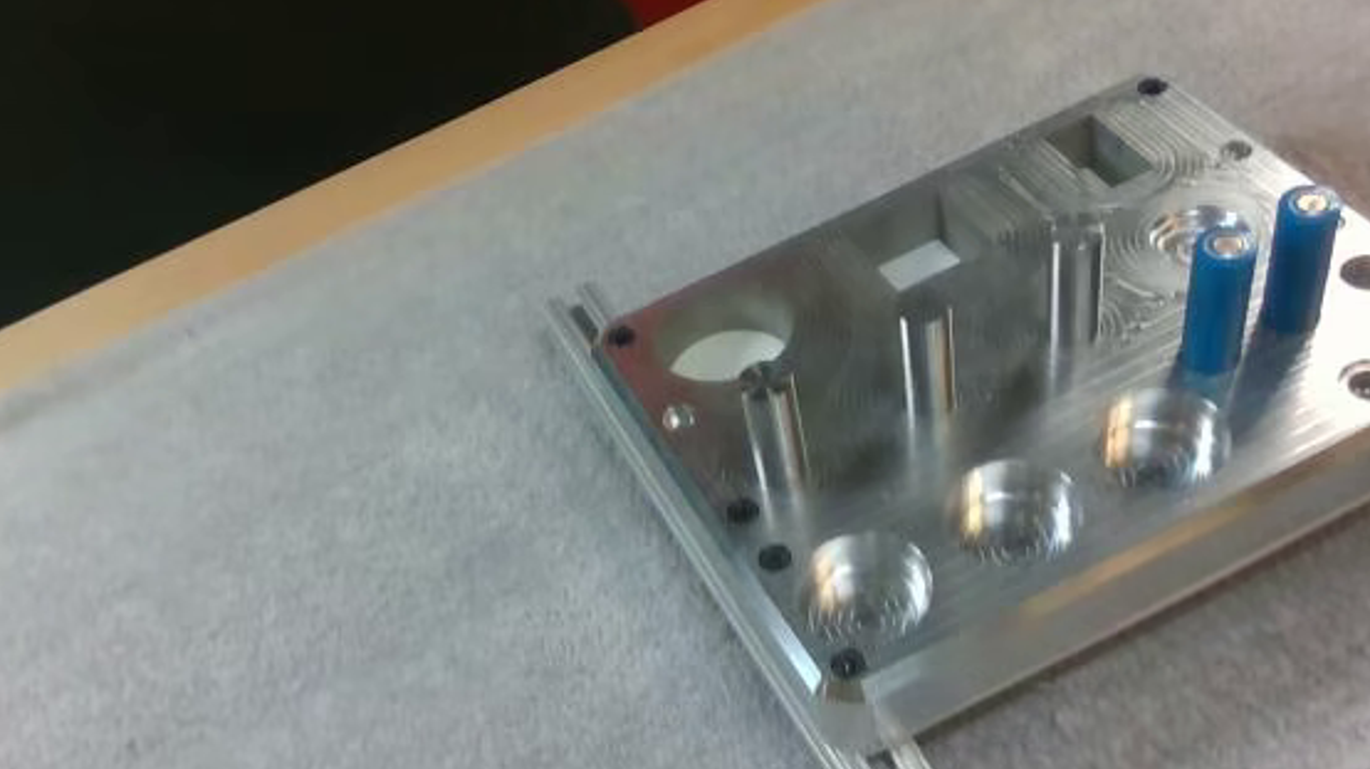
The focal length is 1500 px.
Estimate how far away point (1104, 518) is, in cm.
45.0
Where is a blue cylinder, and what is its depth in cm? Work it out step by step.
Pixel: (1311, 208)
Edge pixels: (1288, 335), (1313, 186)
Apparent size = √((1313 − 1288)² + (335 − 186)²) = 151 px
True size ≈ 4.9 cm
Distance = focal length × true size / apparent size = 1500 × 4.9 / 151 = 48.7 cm
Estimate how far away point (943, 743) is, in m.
0.476
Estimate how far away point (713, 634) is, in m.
0.518
